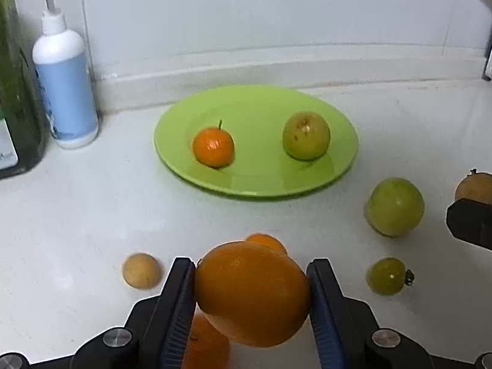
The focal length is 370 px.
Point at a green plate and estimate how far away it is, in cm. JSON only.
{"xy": [253, 114], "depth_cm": 45.8}
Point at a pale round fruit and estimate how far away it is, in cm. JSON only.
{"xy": [394, 206], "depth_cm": 28.2}
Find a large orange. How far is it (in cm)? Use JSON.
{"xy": [249, 288], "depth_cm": 10.2}
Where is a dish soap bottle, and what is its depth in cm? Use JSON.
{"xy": [58, 51], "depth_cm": 32.8}
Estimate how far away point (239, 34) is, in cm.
47.6
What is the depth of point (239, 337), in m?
0.105
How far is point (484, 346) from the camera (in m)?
0.216
